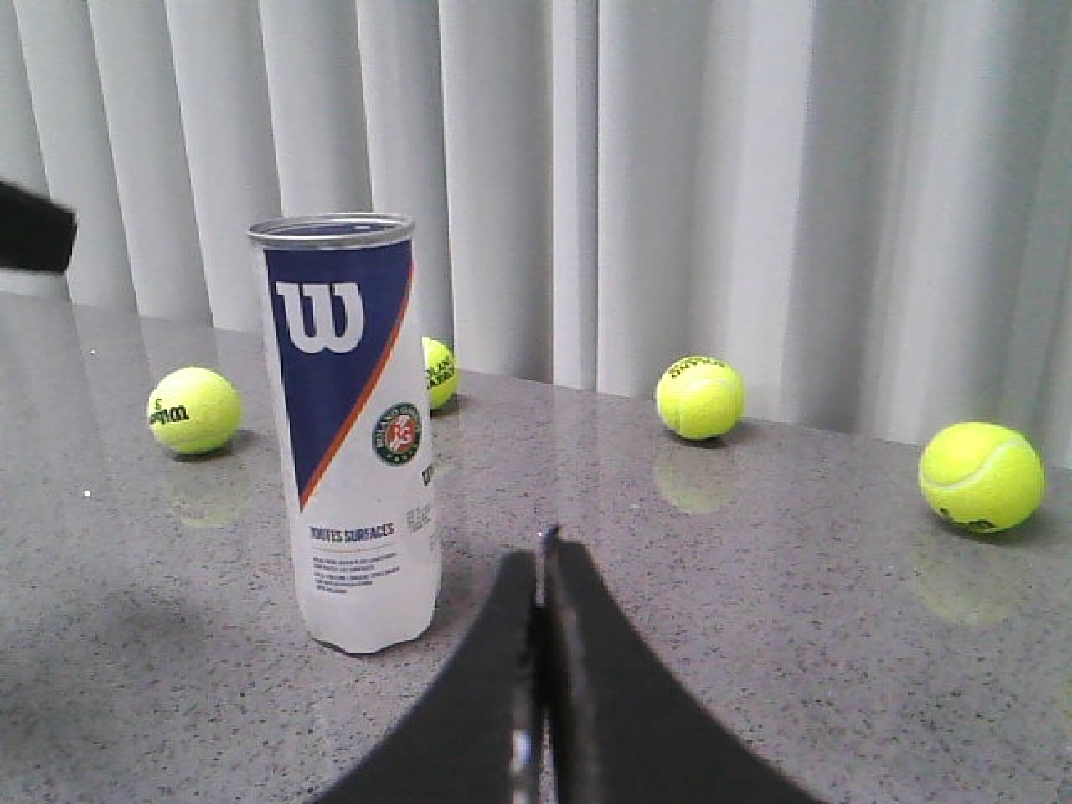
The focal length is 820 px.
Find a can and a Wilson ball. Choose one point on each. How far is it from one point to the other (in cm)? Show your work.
Can: pixel (344, 352), depth ~ 35.1 cm
Wilson ball: pixel (195, 406), depth ~ 62.2 cm
Difference in the image plane ~ 17.5 cm
Depth difference = 62.2 - 35.1 = 27.1 cm
Total distance = sqrt(difference in the image plane**2 + depth difference**2) = sqrt(17.5**2 + 27.1**2) = 32.3 cm
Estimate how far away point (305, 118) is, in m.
0.838
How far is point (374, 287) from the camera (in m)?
0.346
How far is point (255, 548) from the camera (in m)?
0.513
